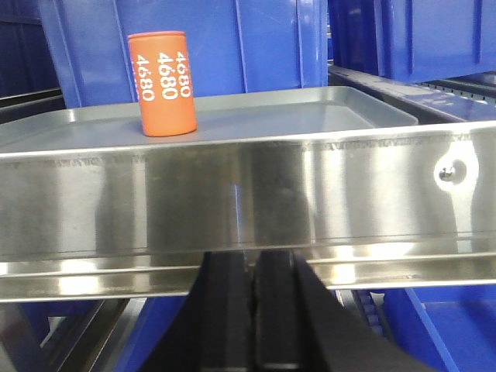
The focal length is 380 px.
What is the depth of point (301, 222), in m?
0.212
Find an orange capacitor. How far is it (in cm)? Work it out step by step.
Pixel: (161, 82)
Edge pixels: (156, 31), (170, 135)
Apparent size = sqrt((170 - 156)^2 + (135 - 31)^2) = 105 px
True size: about 8.3 cm
Distance = focal length * true size / apparent size = 380 * 8.3 / 105 = 30.0 cm
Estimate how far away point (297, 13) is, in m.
0.436
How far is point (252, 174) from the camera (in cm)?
20.7
